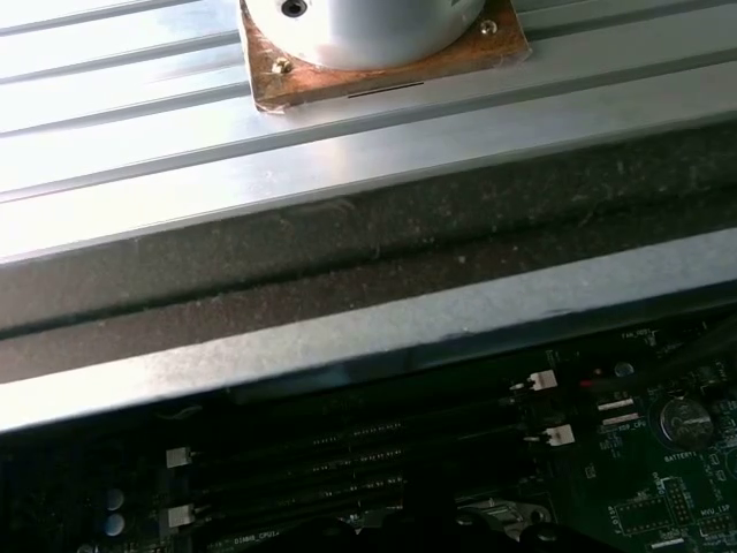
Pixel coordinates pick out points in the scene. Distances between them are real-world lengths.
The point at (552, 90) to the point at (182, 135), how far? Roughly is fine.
214 mm
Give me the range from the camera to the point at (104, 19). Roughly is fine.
284 mm
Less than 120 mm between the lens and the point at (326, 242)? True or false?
True
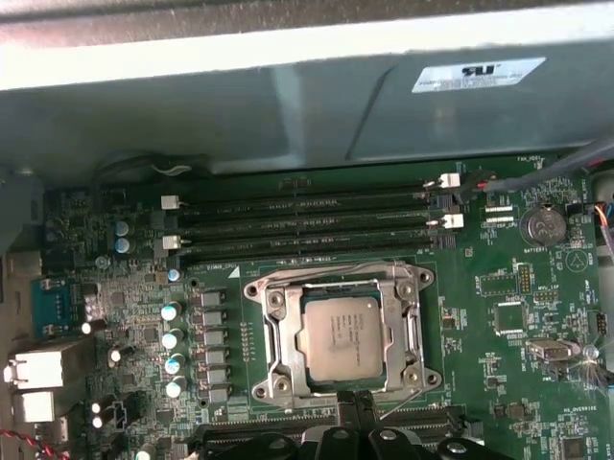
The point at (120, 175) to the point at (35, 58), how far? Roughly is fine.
140 mm
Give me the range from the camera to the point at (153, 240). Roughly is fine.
205 mm
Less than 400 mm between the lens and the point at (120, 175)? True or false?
True
